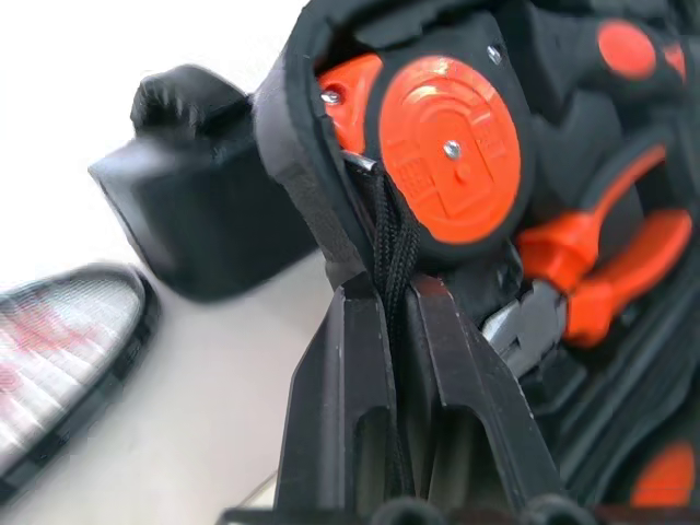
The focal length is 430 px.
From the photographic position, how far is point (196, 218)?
27.7 cm

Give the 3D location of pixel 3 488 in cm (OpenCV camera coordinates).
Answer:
(-15.6, 10.0, 19.1)

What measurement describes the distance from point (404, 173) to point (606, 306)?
3.64 inches

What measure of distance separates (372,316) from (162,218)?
24.0cm

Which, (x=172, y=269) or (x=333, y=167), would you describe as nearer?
(x=333, y=167)

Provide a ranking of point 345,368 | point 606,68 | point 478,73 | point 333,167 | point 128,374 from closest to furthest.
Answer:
point 345,368 < point 333,167 < point 478,73 < point 606,68 < point 128,374

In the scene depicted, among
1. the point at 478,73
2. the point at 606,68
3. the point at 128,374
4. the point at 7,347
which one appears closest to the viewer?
the point at 478,73

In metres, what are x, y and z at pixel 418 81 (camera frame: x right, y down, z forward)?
(0.016, -0.045, 0.104)

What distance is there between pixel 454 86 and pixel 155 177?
0.698 ft

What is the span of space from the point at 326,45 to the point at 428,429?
8.0 centimetres

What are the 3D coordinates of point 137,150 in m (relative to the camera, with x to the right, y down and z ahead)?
(-0.146, -0.080, 0.291)

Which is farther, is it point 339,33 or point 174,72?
point 174,72

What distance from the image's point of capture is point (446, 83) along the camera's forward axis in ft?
0.355

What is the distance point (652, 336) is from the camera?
0.473 ft

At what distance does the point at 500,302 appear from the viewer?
12.3cm

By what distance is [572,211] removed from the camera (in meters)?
0.135

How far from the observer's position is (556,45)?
12.9cm

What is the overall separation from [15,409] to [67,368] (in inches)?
1.29

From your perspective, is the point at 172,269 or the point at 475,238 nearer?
the point at 475,238

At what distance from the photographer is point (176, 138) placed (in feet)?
0.917

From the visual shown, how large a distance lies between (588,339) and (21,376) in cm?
31.9

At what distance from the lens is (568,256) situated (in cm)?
13.3

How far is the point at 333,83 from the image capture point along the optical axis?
0.308 ft
